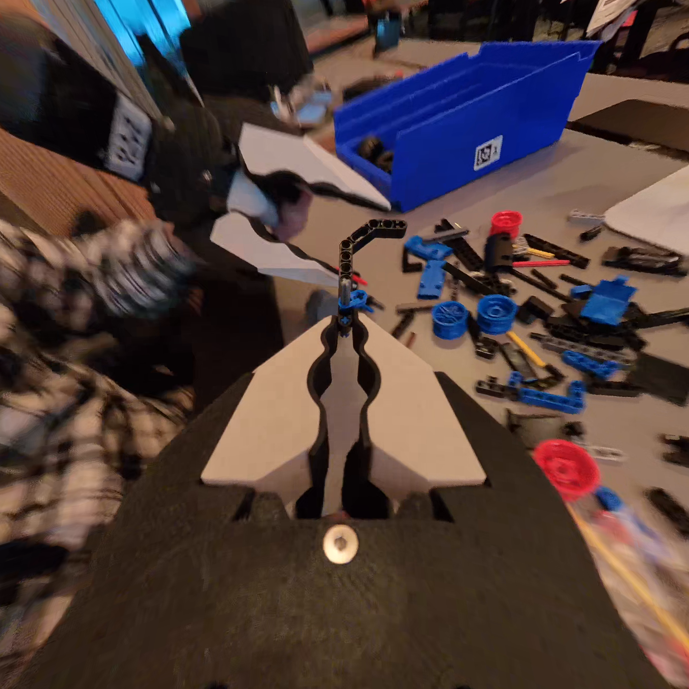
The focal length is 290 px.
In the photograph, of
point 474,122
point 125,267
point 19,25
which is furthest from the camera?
point 474,122

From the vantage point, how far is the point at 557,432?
0.194m

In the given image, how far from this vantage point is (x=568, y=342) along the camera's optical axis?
0.740ft

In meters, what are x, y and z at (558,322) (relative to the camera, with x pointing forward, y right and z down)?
(0.241, 0.179, -0.019)

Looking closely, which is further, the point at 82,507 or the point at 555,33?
the point at 555,33

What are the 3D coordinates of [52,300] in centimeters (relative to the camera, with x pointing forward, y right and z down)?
(31.3, -31.7, -4.8)

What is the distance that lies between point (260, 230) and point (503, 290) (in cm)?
22.5

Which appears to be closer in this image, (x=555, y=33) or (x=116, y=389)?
(x=116, y=389)

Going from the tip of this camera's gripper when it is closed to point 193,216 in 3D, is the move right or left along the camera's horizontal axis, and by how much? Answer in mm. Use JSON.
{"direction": "left", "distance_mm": 101}

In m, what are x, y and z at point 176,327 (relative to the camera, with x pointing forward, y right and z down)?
(0.528, -0.306, -0.030)

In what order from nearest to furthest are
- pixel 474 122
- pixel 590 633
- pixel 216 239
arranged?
1. pixel 590 633
2. pixel 216 239
3. pixel 474 122

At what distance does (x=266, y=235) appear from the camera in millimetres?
192

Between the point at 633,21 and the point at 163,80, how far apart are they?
5526 millimetres

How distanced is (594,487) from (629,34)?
106.31 inches

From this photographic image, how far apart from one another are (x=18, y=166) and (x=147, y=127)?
1.658ft

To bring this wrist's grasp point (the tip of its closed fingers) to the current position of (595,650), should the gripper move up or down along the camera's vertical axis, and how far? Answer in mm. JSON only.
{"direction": "down", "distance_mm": 56}

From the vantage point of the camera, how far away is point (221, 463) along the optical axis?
66mm

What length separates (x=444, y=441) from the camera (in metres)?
0.072

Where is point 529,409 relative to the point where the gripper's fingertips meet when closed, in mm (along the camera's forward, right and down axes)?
(58, 134, 62)

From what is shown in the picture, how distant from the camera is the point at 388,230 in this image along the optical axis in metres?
0.169

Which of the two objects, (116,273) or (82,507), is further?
(116,273)

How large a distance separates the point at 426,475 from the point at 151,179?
243 mm

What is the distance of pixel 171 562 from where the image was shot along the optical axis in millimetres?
47

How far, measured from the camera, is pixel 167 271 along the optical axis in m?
0.332

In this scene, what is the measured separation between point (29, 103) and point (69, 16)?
17.694 ft

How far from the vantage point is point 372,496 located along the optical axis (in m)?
0.198

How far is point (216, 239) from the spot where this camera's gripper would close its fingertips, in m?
0.112
